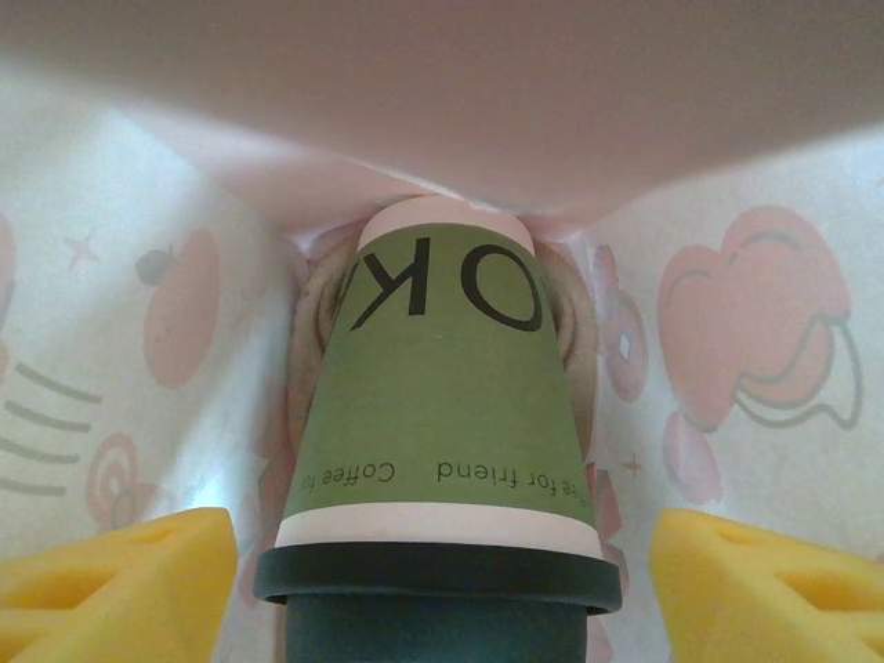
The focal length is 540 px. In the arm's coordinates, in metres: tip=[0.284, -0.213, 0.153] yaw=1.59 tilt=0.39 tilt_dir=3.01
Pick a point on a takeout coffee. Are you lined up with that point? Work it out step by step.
Takeout coffee: at (435, 401)
Where the gripper would land: (442, 533)
Offset right in the image ≈ -0.001 m
Offset up in the image ≈ 0.021 m
Image right, in the arm's axes = (cos(yaw), sin(yaw)) = (cos(1.59), sin(1.59)) = (-0.019, 1.000)
Image up, in the arm's axes = (-sin(yaw), cos(yaw)) = (-1.000, -0.019)
Move = offset right * image right + offset up * image up = -0.001 * (-0.019, 1.000) + 0.021 * (-1.000, -0.019) = (-0.021, -0.001) m
Target = tip + move = (0.284, -0.213) + (-0.021, -0.001) = (0.263, -0.214) m
Distance to move = sqrt((-0.021)^2 + (-0.001)^2) = 0.021 m
Lined up (within 0.02 m)? 0.021 >= 0.02, so no
